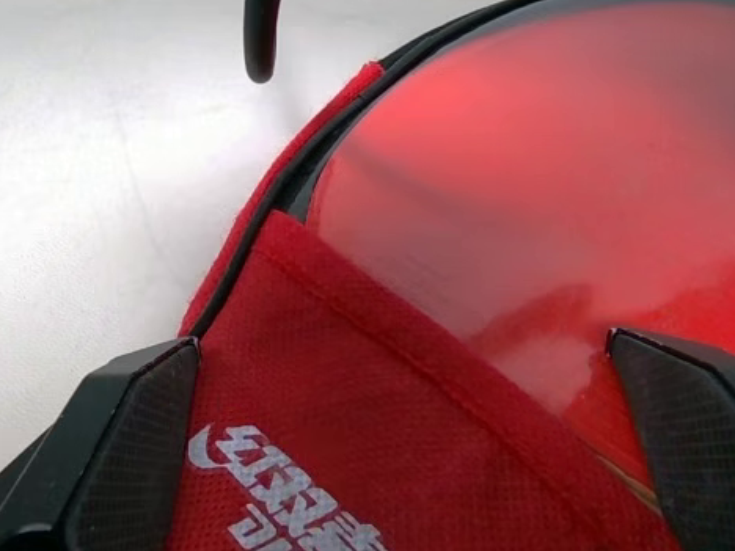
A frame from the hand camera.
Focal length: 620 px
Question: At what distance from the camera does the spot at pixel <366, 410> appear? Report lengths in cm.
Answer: ~9.6 centimeters

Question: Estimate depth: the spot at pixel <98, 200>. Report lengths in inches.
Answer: ~5.9 inches

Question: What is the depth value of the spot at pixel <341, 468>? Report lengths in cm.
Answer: ~8.9 centimeters

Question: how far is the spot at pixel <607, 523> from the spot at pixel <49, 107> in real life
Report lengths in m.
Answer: ~0.171 meters

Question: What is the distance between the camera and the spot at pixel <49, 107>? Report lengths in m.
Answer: ~0.171 meters

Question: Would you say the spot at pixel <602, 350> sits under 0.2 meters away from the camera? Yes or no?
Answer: yes

